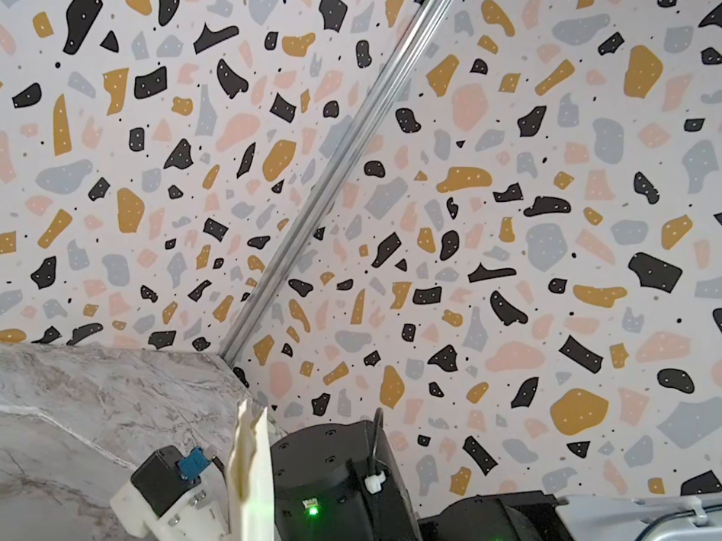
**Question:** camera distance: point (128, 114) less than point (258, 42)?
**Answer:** yes

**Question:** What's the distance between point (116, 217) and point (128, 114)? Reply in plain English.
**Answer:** Around 12.0 cm, point to point.

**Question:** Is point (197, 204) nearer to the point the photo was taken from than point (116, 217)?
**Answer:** no

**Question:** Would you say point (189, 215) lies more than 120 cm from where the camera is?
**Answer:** no

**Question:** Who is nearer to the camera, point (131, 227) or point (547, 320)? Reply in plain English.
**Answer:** Pretty sure it's point (131, 227).

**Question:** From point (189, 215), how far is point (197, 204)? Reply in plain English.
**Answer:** Best guess: 1.8 cm.

